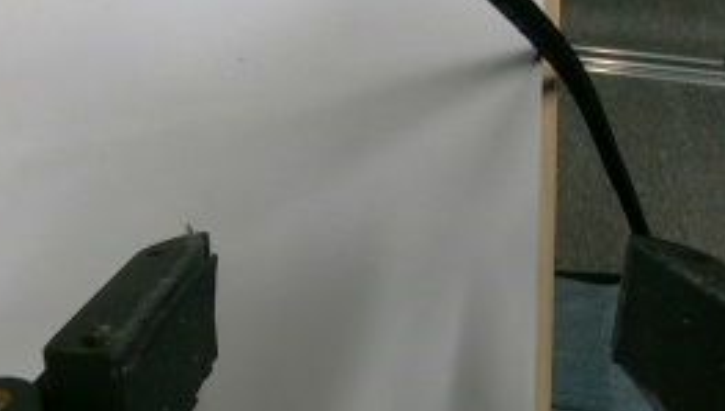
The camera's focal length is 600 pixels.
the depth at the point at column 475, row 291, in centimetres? 17.8 centimetres.
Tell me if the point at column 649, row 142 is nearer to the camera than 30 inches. No.
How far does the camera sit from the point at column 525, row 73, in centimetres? 24.4 centimetres.
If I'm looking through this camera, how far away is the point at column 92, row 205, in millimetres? 204 millimetres.
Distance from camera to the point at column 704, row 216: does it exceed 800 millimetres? Yes.
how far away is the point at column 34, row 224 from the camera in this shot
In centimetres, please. 19.9 centimetres.
